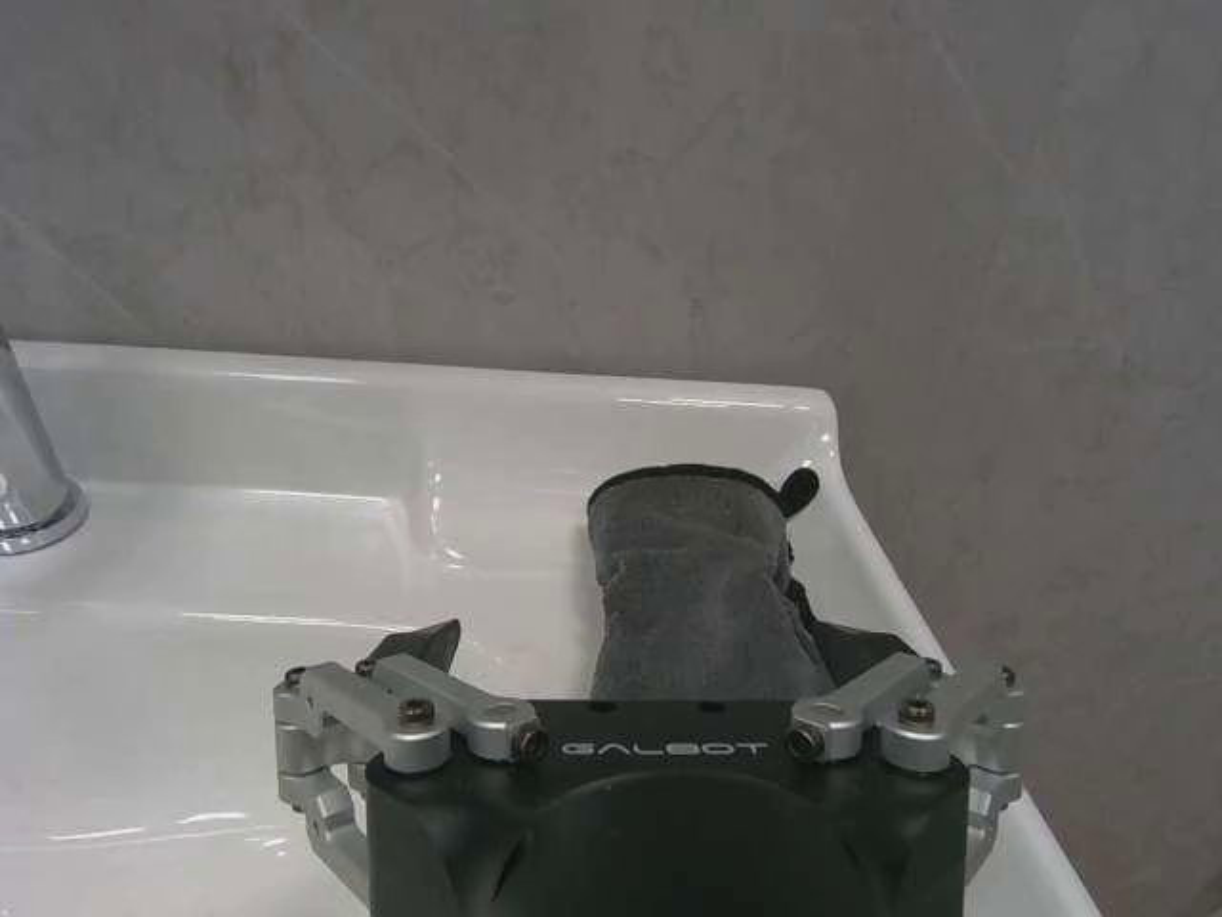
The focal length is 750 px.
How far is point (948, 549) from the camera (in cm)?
50.0
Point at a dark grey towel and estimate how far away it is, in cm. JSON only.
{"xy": [688, 575], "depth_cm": 29.2}
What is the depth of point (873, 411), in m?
0.440
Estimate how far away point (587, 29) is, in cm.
32.5
